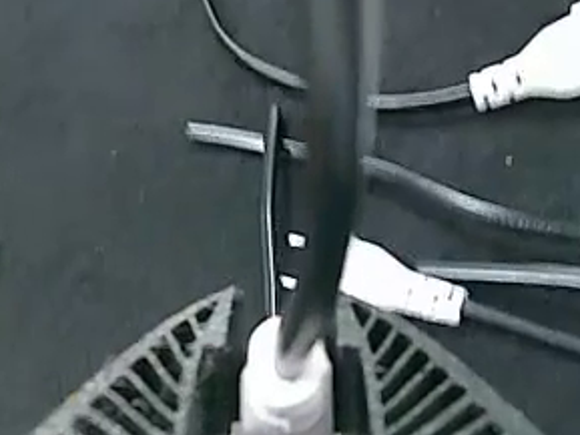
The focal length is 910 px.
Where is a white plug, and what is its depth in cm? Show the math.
Position in the image: (560, 65)
Endpoints: (557, 21), (567, 99)
Size in pixels = √((567 - 557)² + (99 - 21)²) = 79 px
Physical size ≈ 2.3 cm
Distance from the camera = focal length · physical size / size in pixels = 910 · 2.3 / 79 = 26.5 cm
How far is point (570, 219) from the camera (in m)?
0.25
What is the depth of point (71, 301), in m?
0.30
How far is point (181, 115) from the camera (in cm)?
32.2
